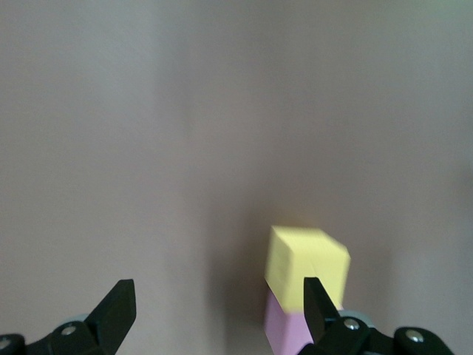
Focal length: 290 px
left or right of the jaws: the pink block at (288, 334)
The answer is right.
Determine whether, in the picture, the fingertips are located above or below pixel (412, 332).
The fingertips appear above pixel (412, 332) in the picture.
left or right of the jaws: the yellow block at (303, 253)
The answer is right.
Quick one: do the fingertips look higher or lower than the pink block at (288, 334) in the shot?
The fingertips are higher in the shot.
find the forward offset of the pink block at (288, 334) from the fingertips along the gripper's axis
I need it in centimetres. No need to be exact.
It's 10 cm.
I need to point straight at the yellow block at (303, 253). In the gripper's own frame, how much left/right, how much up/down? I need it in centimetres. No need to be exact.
Move 7 cm right and 2 cm down.
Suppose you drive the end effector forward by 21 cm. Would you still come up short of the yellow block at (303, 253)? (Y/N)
N
